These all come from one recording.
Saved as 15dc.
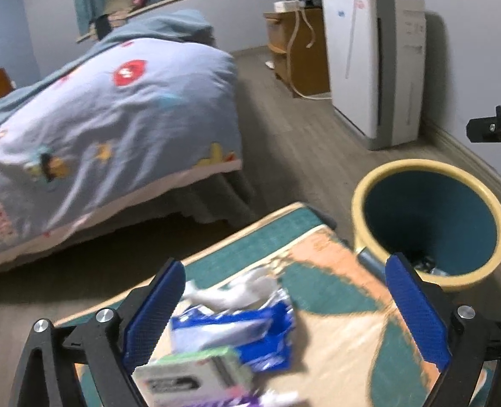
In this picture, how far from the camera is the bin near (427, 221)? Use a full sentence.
The distance from the camera to the bin near (427, 221) is 17.9 inches.
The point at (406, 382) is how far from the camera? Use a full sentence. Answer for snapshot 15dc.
The point at (406, 382) lies at roughly 7.8 inches from the camera.
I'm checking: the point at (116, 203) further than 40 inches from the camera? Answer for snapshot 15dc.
No.
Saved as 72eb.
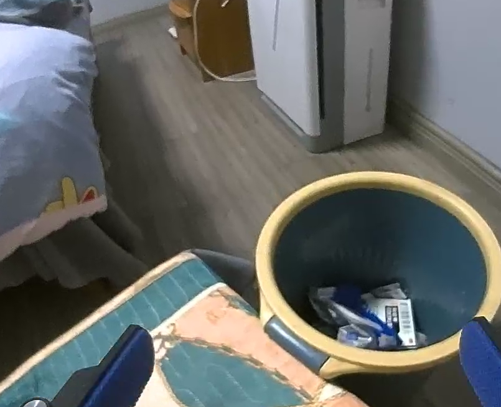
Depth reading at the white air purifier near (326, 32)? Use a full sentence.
The camera is separated from the white air purifier near (326, 32) by 30.4 inches.
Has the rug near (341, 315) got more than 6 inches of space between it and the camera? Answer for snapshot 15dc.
Yes.
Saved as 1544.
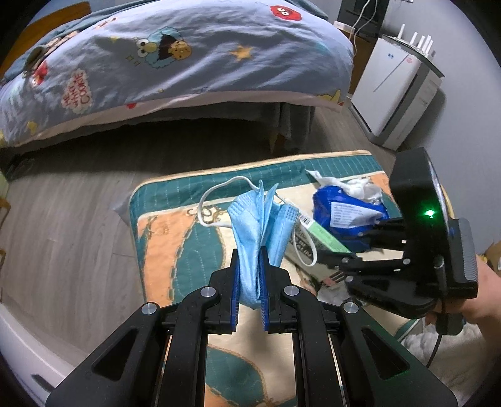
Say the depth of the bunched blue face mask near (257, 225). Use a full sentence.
The picture puts the bunched blue face mask near (257, 225) at a depth of 4.7 inches.
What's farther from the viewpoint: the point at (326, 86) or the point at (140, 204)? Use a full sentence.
Comparing the point at (326, 86) with the point at (140, 204), the object at greater depth is the point at (326, 86).
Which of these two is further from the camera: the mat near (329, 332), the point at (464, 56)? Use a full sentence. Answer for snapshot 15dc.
When the mat near (329, 332) and the point at (464, 56) are compared by camera distance, the farther is the point at (464, 56).
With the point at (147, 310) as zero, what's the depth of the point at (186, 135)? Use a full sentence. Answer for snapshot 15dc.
The point at (186, 135) is farther from the camera than the point at (147, 310) by 13.6 inches.
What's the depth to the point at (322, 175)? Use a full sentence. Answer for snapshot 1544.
In camera coordinates, the point at (322, 175) has a depth of 13.6 inches.
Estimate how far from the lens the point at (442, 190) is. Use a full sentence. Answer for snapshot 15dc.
From the lens, the point at (442, 190) is about 15.4 inches away.
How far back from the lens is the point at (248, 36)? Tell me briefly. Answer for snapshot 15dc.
The point at (248, 36) is at a depth of 99.3 inches.
